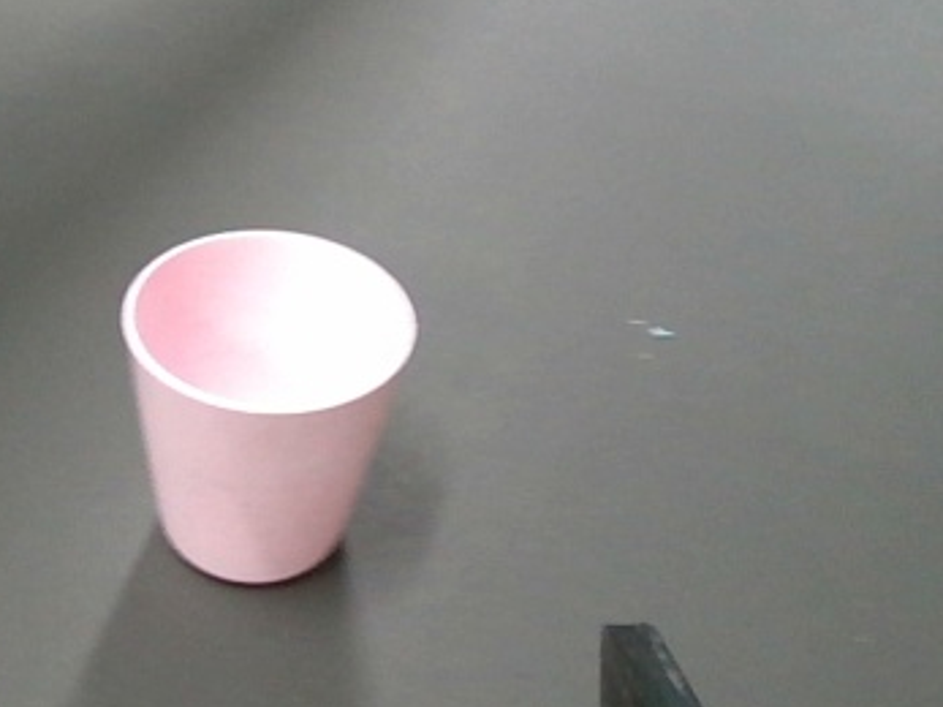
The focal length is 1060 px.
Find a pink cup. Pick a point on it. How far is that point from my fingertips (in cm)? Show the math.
Where the fingertips would meet: at (298, 698), depth ≈ 16.4 cm
Pink cup: at (267, 335), depth ≈ 31.9 cm
Ahead = object depth - fingertip depth = 31.9 - 16.4 = 15.5 cm
Right of the fingertips ≈ -1.9 cm
Down from the fingertips ≈ -5.1 cm
Straight-line distance = √(ahead² + right² + down²) = √(15.5² + (-1.9)² + (-5.1)²) = 16.4 cm
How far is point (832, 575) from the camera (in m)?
0.337
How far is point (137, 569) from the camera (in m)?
0.308
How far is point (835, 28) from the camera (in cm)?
74.1
